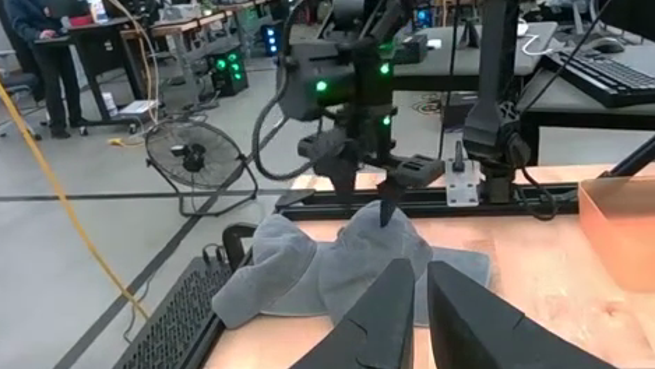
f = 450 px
Give me the direct distance from the point at (289, 334) to the point at (143, 67). [feet] No need to be exact.

About 16 feet.

The point at (221, 108) — depth? [feet] No need to be exact.

About 15 feet.

Relative to the camera, is the point at (78, 31) farther off than the point at (289, 334)?

Yes.

Please compute the straight-line distance between the point at (50, 302) and the point at (221, 108). [feet] No need to be exact.

About 9 feet.

Depth estimate for the point at (143, 67), please. [feet] No need to be exact.

About 16 feet.

How far does the camera sit from the point at (256, 336)? [feet] No need to be exact.

About 2 feet.

What's the straight distance from the point at (78, 31) over to the point at (256, 336)? [feet] No need to be exact.

About 14 feet.

